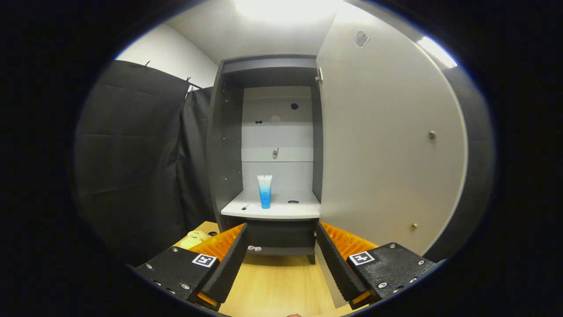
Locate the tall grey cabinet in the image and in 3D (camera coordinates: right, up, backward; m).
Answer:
(224, 145), at (-0.214, 0.076, -0.473)

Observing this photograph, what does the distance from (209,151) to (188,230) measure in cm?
102.8

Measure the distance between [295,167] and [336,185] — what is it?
0.351m

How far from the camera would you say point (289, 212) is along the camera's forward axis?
0.433m

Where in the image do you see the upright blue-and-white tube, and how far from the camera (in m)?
(265, 190), 0.458 m

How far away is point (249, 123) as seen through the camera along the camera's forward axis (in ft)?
2.180

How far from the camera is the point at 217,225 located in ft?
2.516

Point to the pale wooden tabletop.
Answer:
(277, 286)

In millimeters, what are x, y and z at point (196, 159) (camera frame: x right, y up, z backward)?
(-657, 43, -929)

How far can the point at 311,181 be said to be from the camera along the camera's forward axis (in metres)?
0.671

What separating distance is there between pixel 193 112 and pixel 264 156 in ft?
2.863

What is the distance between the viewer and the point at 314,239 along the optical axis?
19.21 inches

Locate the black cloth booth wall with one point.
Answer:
(132, 154)

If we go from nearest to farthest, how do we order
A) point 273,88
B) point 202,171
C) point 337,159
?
point 337,159 → point 273,88 → point 202,171

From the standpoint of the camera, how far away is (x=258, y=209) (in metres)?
0.457

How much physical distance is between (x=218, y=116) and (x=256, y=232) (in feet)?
1.786

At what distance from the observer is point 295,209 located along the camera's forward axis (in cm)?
45.4

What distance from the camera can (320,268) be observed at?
0.415 m

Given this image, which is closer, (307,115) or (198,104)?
(307,115)

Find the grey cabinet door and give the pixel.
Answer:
(387,145)

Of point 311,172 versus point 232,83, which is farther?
point 311,172

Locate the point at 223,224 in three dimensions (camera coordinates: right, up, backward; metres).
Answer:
(-0.207, -0.231, -0.414)
